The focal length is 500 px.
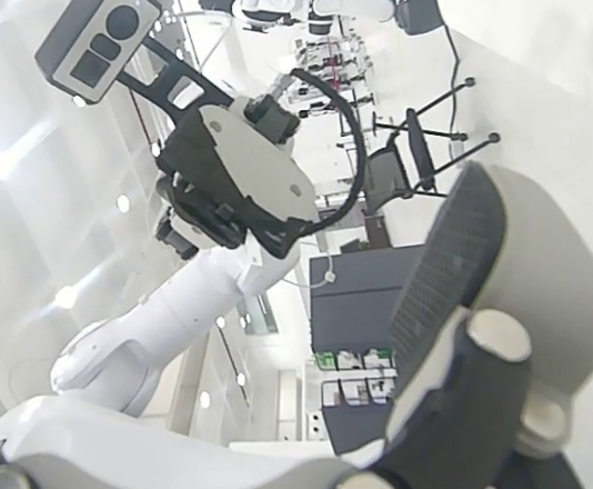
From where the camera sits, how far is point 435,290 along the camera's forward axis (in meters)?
0.100

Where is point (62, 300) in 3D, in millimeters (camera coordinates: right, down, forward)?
(-3032, 725, 6098)

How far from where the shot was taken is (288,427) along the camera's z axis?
644.9cm

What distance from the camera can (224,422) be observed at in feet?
20.823

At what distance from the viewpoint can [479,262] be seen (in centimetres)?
9.0

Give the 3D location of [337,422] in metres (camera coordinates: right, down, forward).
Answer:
(0.288, 1.576, 5.067)

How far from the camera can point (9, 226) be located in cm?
536.2

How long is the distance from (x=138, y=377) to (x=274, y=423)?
6.155 meters

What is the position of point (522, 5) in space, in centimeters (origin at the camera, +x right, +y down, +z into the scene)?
(17.4, -19.3, 41.3)

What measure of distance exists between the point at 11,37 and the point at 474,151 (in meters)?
5.541

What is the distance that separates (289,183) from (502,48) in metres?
0.366

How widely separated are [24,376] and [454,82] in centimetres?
535.8

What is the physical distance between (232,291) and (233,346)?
19.650 feet

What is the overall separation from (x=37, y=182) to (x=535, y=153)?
17.959ft

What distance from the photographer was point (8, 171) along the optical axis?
5358mm

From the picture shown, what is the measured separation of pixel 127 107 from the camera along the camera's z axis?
7.470 meters

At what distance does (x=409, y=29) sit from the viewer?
2665 mm

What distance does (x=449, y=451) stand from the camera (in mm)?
75
